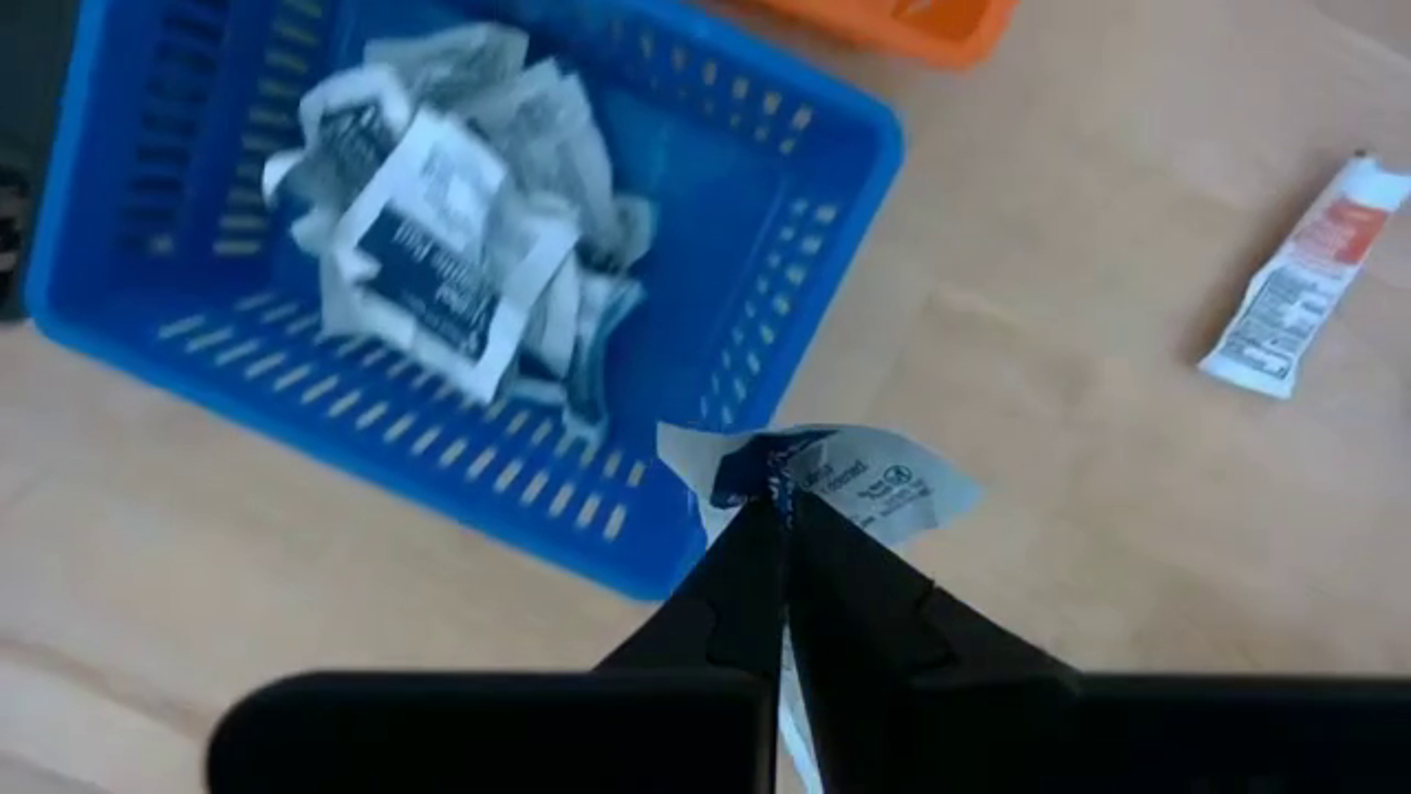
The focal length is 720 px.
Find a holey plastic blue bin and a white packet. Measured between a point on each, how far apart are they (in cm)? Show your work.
Holey plastic blue bin: pixel (173, 283), depth: about 17.1 cm
White packet: pixel (1295, 290), depth: about 18.7 cm
Gap in the image plane: about 28.4 cm
Depth gap = 18.7 - 17.1 = 1.6 cm
Distance = sqrt(gap in the image plane^2 + depth gap^2) = sqrt(28.4^2 + 1.6^2) = 28.4 cm
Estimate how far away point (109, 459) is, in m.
0.222
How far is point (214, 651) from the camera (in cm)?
23.9
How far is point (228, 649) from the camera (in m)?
0.238
